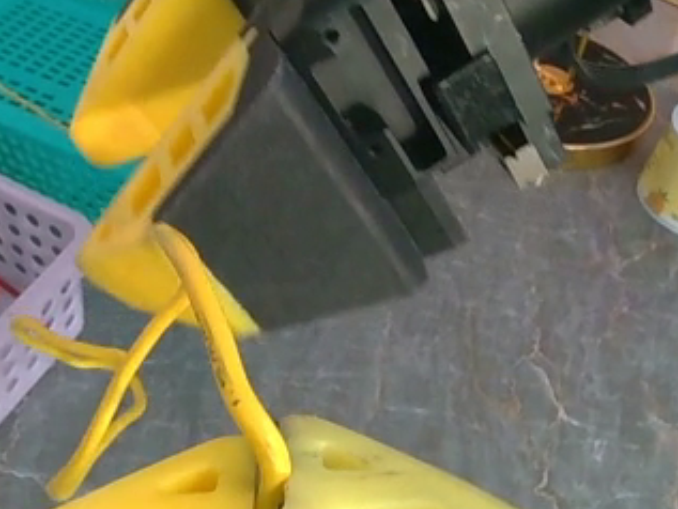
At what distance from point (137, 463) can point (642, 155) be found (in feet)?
1.361

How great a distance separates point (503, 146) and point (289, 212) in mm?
49

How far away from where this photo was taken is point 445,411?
46.2cm

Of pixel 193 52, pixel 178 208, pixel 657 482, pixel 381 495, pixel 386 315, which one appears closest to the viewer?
pixel 381 495

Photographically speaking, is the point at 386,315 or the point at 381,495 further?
the point at 386,315

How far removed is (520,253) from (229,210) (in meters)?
0.415

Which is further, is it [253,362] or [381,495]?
[253,362]

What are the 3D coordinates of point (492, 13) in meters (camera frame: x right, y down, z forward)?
(0.027, -0.042, 0.146)

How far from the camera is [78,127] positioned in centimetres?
21.7

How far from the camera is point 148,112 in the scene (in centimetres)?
22.0

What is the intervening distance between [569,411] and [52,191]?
311 mm

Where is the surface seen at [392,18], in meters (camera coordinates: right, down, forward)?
(0.009, -0.041, 0.144)

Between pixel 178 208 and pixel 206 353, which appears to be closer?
pixel 178 208

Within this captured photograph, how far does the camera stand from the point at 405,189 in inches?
6.43

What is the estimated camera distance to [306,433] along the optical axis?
91 mm

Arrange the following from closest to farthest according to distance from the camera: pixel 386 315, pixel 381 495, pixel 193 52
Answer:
pixel 381 495 → pixel 193 52 → pixel 386 315

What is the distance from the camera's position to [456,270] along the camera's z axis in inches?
20.77

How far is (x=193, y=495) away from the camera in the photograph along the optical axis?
75 mm

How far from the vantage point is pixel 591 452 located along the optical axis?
1.500 feet

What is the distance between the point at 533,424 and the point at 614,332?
8.7cm

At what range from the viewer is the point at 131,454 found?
421 mm

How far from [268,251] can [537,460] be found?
1.087ft

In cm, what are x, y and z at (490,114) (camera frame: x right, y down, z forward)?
(2.8, -2.6, 15.8)
